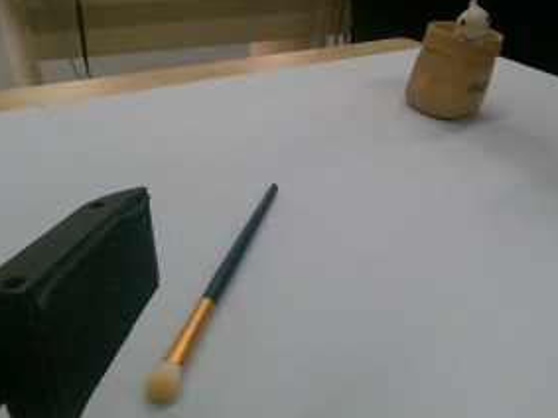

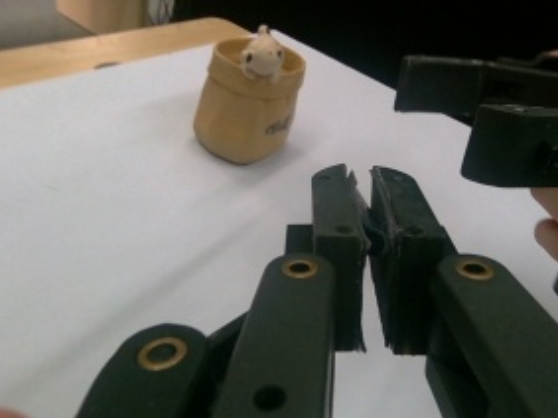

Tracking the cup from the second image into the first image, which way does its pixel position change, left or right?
right

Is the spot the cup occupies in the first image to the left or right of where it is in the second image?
right

